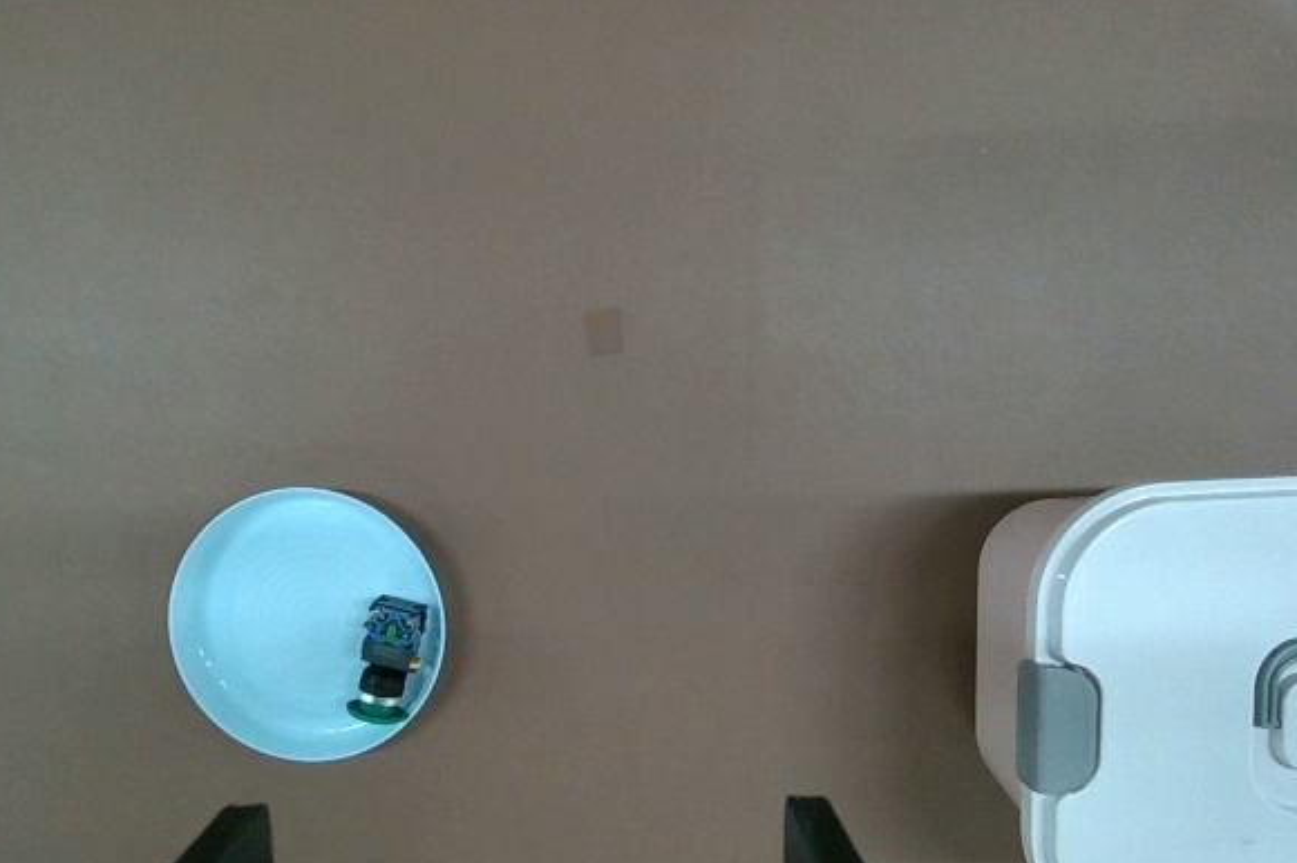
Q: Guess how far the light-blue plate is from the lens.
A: 58 cm
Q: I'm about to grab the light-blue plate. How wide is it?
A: 18 cm
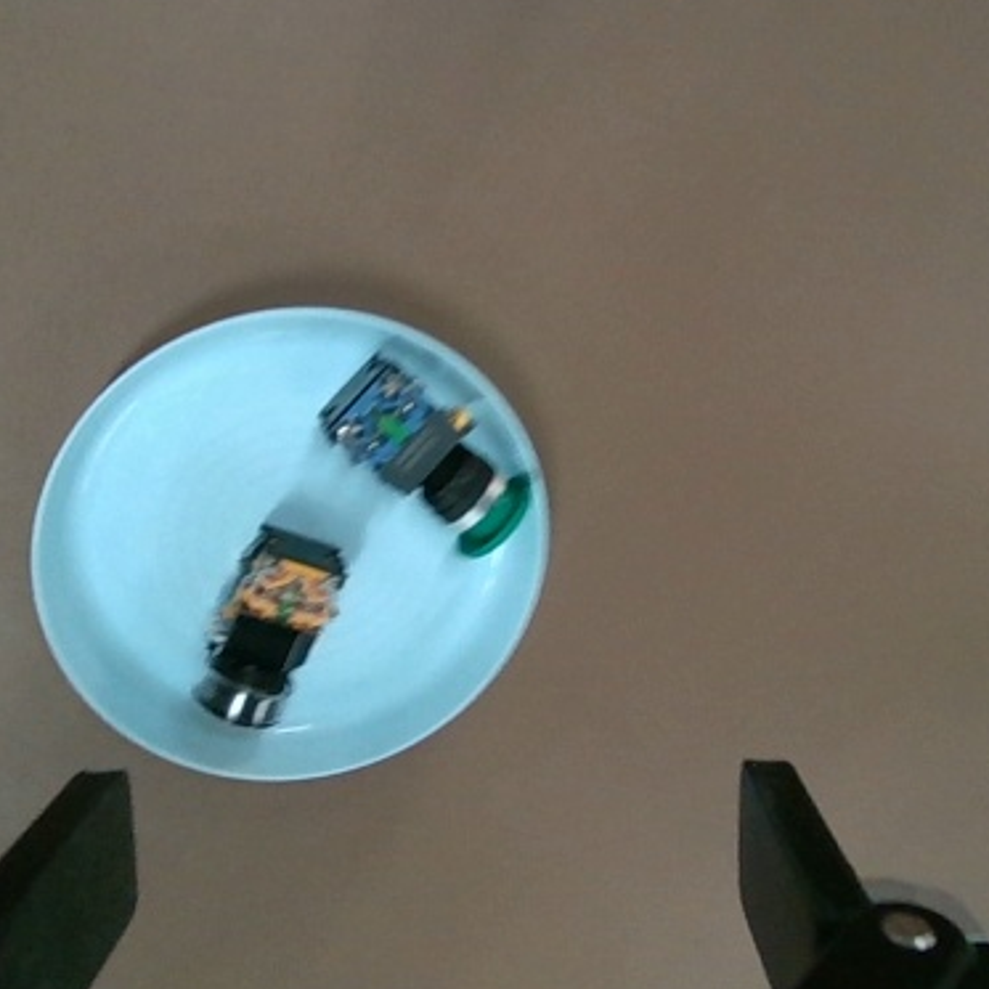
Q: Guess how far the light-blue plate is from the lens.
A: 38 cm
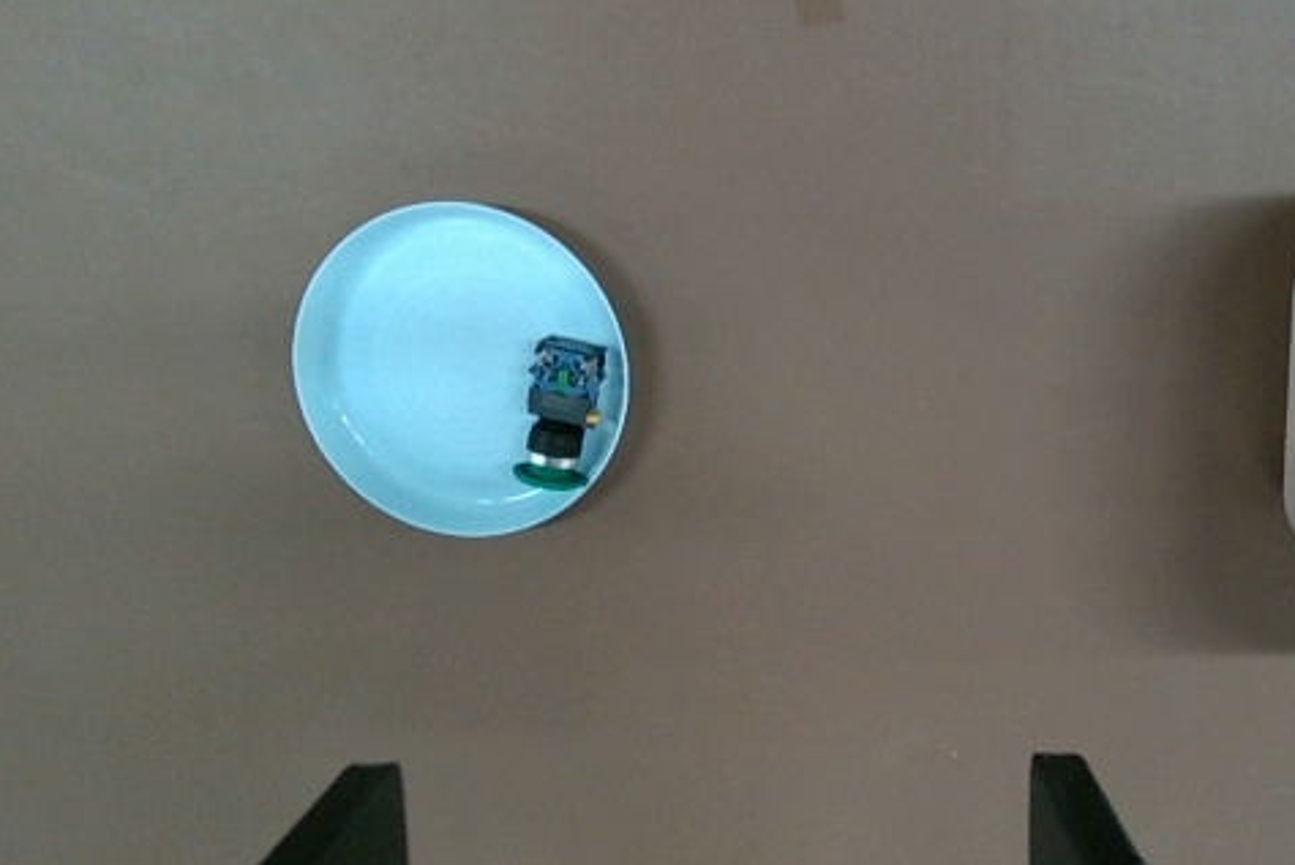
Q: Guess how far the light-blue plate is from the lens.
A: 58 cm
